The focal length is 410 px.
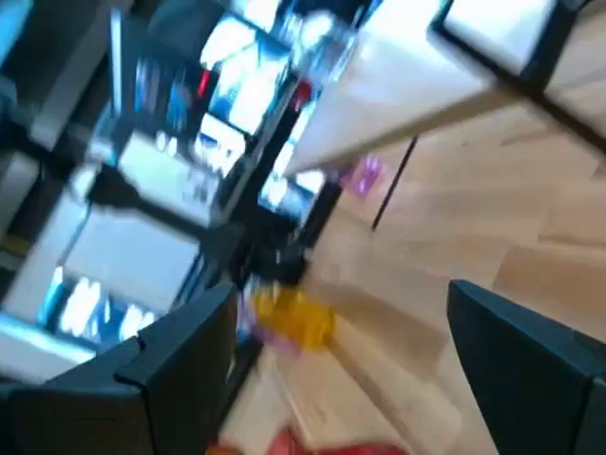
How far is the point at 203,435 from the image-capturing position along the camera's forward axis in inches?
3.22

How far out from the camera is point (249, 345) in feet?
2.492

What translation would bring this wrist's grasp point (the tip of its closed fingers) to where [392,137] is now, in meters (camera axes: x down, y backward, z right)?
(-0.070, -0.121, 0.039)

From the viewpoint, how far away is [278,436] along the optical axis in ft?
1.638

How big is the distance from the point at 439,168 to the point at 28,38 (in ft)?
11.741

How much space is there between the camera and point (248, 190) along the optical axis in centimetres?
115.5

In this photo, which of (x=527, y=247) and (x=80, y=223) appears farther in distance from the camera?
(x=80, y=223)

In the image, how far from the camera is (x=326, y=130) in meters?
0.389

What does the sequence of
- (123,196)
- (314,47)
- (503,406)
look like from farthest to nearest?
(123,196) > (314,47) > (503,406)

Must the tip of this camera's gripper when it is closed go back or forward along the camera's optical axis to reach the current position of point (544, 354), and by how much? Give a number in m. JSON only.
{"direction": "back", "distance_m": 0.041}

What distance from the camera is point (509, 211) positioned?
331mm

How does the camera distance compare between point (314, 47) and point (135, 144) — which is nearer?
point (314, 47)

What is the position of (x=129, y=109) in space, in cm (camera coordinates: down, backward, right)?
(-42.2, -146.2, -62.0)

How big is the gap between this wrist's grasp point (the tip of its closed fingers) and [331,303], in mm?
471

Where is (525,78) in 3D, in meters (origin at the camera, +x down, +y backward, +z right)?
(-0.049, -0.133, 0.073)

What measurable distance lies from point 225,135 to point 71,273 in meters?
2.569

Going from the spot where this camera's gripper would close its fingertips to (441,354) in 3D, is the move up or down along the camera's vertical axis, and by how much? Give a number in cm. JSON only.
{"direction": "down", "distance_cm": 8.2}

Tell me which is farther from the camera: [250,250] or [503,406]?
[250,250]

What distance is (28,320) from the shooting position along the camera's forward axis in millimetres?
3360

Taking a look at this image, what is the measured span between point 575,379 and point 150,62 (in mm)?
1347

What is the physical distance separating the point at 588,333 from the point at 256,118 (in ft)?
4.096

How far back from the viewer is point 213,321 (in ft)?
0.278

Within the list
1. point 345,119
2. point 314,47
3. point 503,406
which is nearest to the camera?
point 503,406

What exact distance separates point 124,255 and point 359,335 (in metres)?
3.279

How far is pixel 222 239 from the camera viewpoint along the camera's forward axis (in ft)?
2.400

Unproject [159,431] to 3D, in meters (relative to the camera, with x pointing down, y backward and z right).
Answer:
(0.031, -0.062, -0.022)

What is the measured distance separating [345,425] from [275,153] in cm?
90.2
